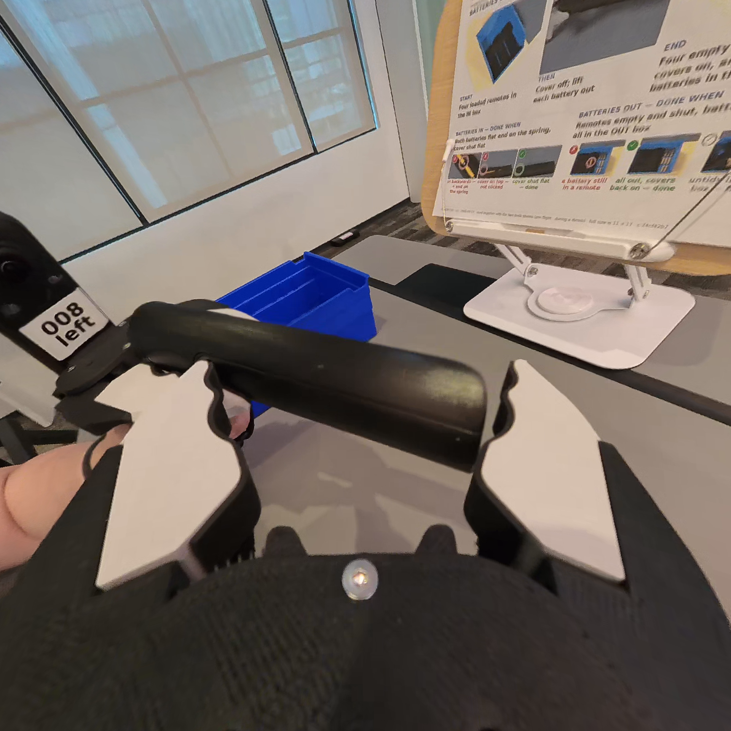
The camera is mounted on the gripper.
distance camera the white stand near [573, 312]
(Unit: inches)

15.3

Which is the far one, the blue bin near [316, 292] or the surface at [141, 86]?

surface at [141, 86]

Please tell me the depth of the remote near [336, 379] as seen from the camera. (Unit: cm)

10.8

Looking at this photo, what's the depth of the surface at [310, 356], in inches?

4.5

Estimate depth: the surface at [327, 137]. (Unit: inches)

109.3

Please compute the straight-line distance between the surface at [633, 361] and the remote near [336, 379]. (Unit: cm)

36.0

